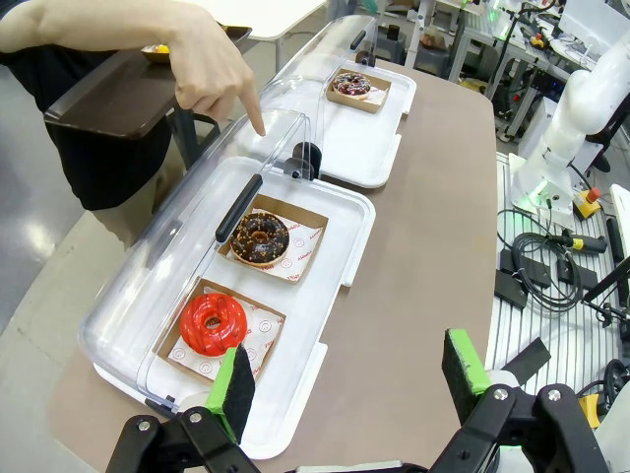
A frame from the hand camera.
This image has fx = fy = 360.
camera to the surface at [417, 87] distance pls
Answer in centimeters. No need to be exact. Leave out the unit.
91
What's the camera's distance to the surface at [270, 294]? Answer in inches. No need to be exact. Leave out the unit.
21
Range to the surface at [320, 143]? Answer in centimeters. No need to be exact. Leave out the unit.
72
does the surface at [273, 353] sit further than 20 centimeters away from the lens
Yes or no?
yes
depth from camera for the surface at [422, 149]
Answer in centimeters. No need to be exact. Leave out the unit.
75
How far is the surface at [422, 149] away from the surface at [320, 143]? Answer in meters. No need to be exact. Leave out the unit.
0.23
